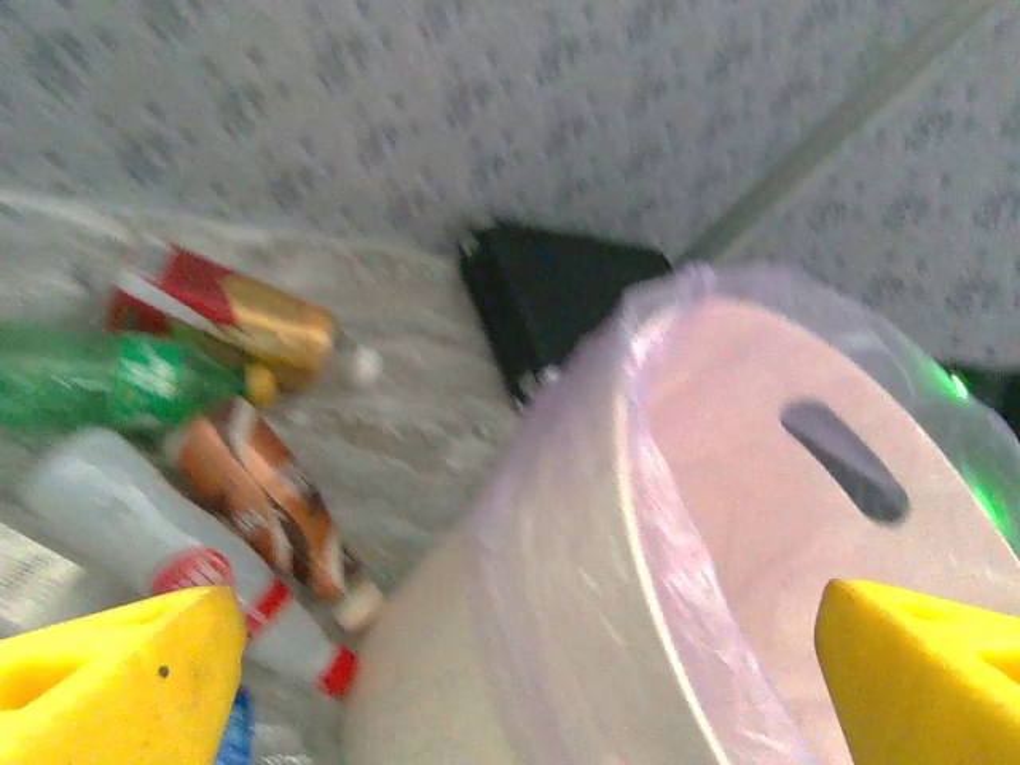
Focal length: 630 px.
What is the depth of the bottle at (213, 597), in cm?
35.5
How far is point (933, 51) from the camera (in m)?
0.651
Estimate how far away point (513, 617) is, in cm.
19.0
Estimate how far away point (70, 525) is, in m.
0.335
